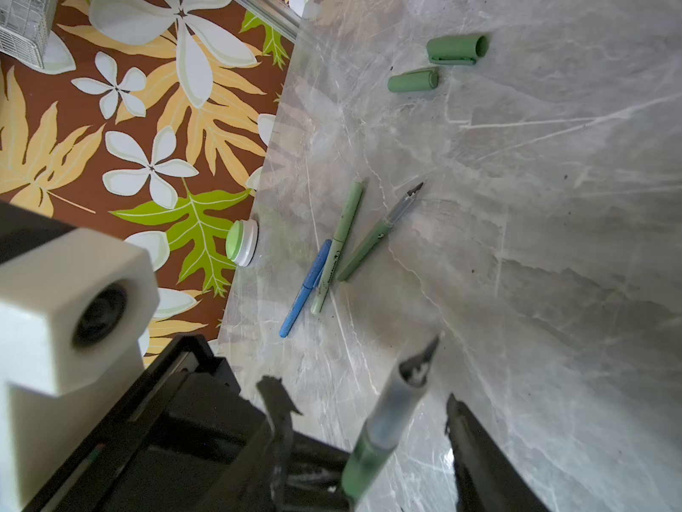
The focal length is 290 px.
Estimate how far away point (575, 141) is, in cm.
15.0
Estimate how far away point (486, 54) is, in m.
0.206
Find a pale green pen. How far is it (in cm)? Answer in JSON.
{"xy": [339, 243], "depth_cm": 29.6}
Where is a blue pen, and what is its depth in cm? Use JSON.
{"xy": [306, 288], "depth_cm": 33.1}
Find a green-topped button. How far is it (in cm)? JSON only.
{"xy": [242, 242], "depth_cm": 52.1}
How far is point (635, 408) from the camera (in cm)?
11.5
